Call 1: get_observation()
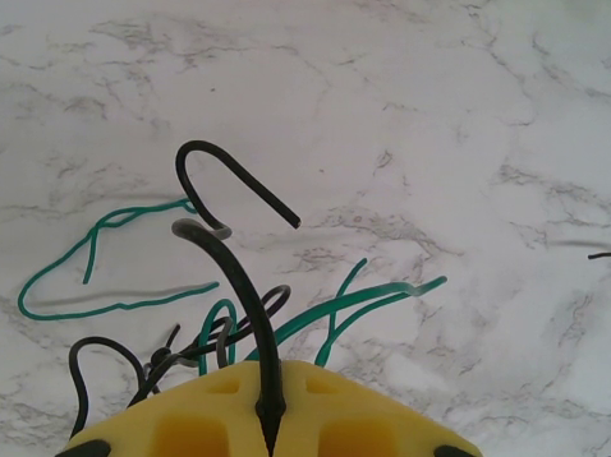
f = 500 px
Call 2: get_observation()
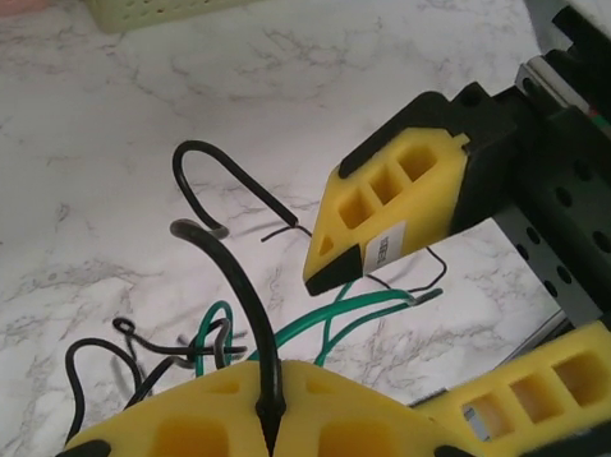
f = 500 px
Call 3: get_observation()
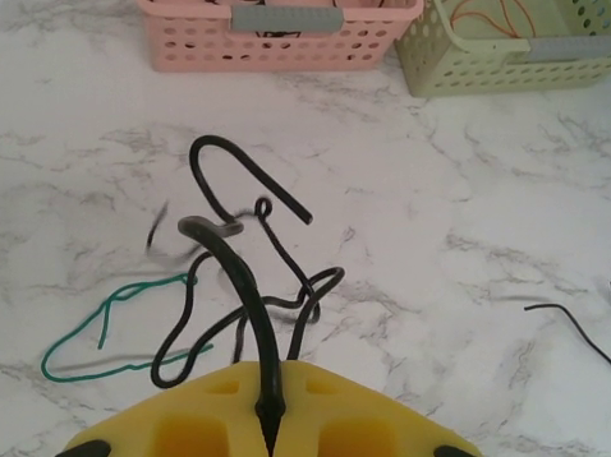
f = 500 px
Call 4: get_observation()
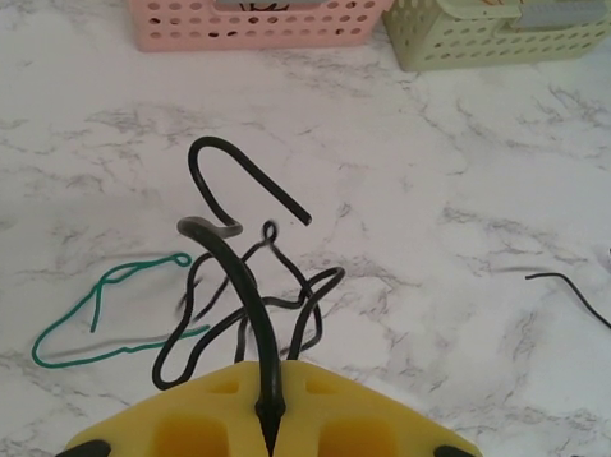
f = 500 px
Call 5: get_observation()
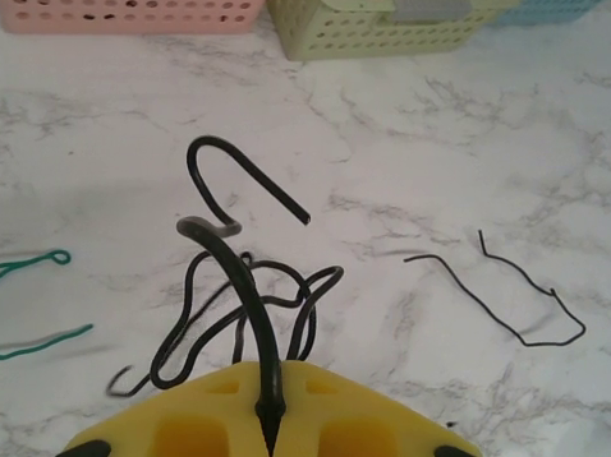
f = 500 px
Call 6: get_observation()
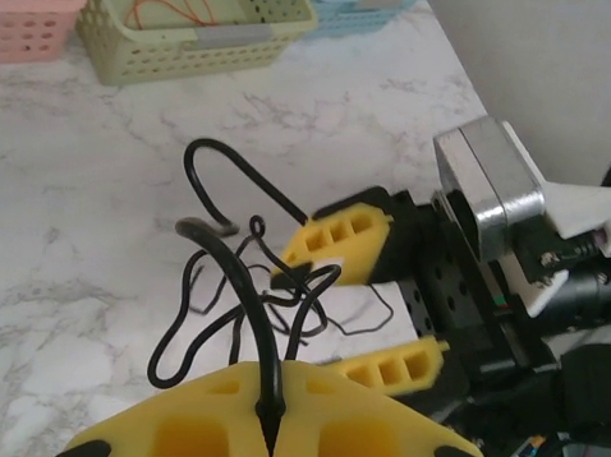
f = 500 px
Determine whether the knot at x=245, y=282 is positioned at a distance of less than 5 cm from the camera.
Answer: No
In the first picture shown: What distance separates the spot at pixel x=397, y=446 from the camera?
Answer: Roughly 6.7 cm
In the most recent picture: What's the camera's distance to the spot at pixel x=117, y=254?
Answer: Roughly 38.3 cm
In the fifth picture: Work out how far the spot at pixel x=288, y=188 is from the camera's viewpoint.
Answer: Roughly 39.6 cm
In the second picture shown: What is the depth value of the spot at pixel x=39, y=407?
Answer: Roughly 28.5 cm
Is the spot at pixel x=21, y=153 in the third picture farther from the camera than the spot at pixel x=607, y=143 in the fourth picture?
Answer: No
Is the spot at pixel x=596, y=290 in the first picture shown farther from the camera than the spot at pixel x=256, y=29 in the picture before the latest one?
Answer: No
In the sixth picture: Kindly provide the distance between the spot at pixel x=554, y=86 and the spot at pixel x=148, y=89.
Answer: Roughly 59.5 cm
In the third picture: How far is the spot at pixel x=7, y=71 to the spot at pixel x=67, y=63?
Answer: Roughly 4.5 cm
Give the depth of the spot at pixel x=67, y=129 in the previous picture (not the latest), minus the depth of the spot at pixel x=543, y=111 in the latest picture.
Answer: -42.9 cm
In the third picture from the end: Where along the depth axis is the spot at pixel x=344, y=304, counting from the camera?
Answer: Roughly 35.5 cm
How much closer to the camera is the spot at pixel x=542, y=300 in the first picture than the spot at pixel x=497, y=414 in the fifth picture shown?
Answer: 6.6 cm
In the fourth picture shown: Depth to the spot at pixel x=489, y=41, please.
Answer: Roughly 42.1 cm
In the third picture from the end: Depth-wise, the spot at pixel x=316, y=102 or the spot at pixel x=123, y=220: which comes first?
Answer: The spot at pixel x=123, y=220
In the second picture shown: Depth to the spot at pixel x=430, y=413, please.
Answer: Roughly 12.8 cm
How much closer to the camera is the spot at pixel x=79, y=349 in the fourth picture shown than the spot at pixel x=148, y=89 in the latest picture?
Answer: 14.9 cm
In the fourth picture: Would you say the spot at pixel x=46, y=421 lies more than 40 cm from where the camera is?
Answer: No
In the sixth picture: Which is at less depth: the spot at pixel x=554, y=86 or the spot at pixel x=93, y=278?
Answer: The spot at pixel x=93, y=278
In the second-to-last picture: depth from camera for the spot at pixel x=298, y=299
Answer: Roughly 36.5 cm
